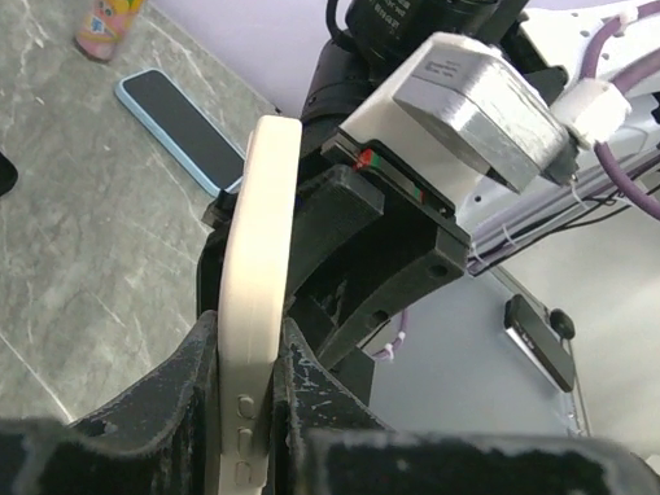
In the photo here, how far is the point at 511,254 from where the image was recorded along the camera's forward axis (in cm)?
84.7

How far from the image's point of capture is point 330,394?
0.296 feet

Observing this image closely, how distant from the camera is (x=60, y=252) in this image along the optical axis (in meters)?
0.40

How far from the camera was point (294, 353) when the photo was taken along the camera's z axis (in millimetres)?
110

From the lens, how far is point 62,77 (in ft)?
1.63

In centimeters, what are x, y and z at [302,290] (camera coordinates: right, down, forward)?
(-1.2, 1.9, 24.4)

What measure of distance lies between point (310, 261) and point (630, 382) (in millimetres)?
1416

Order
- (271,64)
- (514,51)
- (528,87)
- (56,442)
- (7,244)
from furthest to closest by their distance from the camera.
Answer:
(271,64) → (7,244) → (514,51) → (528,87) → (56,442)

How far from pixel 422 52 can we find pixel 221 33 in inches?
23.71

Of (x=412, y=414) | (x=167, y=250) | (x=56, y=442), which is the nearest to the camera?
(x=56, y=442)

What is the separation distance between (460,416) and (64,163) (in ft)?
1.66

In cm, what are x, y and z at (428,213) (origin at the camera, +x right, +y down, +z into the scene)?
(3.7, -1.3, 21.9)

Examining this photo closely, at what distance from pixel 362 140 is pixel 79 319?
27.3 centimetres

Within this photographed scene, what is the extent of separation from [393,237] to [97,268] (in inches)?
10.96

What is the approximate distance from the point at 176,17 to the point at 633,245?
859 millimetres

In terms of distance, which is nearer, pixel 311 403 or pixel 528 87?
pixel 311 403

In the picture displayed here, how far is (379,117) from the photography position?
20.6cm

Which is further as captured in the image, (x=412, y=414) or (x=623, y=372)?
(x=623, y=372)

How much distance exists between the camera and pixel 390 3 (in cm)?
23.4

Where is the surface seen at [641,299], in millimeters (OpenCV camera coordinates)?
(613, 105, 1165)

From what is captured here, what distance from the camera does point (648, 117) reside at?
44.9 centimetres

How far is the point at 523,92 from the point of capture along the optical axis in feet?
0.56

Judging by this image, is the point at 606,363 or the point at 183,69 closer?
the point at 183,69
